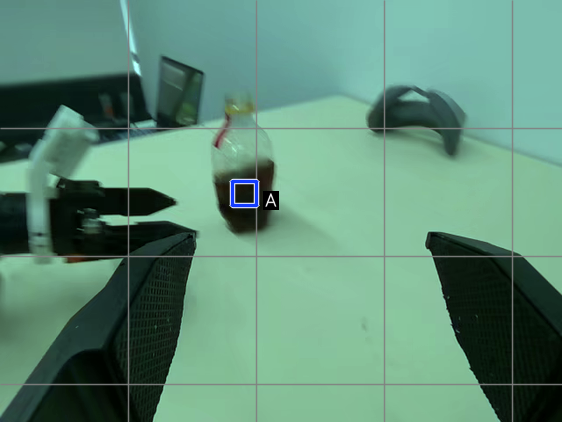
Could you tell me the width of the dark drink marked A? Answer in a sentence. The dark drink marked A measures 7.2 centimetres across.
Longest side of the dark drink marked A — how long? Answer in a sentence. At full length, the dark drink marked A measures close to 15.9 centimetres.
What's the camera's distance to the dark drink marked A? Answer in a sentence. The z-distance from the camera to the dark drink marked A is 39.8 centimetres.
